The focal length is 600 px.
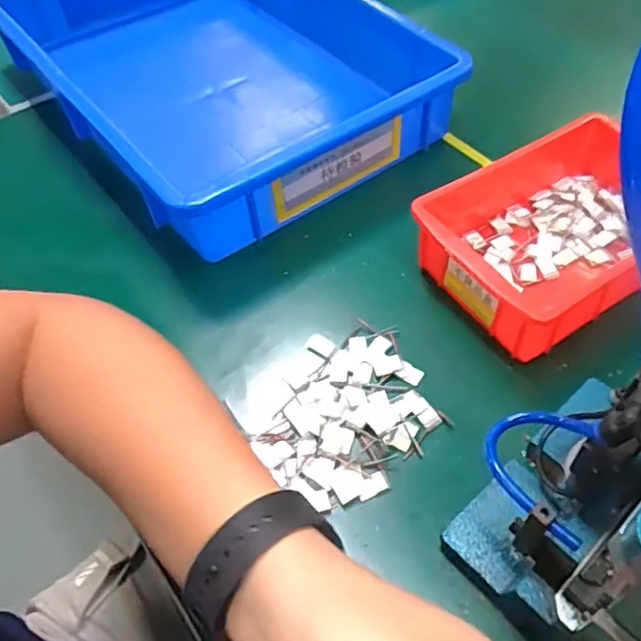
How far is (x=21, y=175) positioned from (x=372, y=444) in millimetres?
416

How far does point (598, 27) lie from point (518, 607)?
74.6 centimetres

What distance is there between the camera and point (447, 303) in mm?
439

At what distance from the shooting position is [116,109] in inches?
21.80

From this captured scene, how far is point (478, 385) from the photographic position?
0.39 metres

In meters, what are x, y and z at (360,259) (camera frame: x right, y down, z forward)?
(0.033, -0.047, 0.466)

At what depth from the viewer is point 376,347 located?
412 mm

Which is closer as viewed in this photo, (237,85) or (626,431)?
(626,431)

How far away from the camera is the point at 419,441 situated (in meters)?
0.37

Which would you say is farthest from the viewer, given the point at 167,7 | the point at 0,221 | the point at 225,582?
the point at 167,7

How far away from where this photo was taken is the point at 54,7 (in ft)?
2.14

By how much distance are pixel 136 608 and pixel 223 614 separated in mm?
341

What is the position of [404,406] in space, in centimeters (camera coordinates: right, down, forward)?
(5.5, 5.6, 37.8)

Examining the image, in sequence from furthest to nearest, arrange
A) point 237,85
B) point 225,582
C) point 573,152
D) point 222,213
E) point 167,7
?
point 167,7, point 237,85, point 573,152, point 222,213, point 225,582

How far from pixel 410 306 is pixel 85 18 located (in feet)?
1.65

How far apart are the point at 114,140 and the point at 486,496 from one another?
365 millimetres

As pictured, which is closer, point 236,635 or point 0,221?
point 236,635

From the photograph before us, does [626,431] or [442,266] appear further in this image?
[442,266]

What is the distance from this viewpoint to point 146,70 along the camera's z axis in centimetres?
61.1

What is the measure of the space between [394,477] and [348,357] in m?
0.09

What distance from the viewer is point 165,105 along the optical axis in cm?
57.8

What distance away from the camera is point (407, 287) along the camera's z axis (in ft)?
1.47

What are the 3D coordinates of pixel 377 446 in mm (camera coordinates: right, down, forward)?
(36, 78, 365)
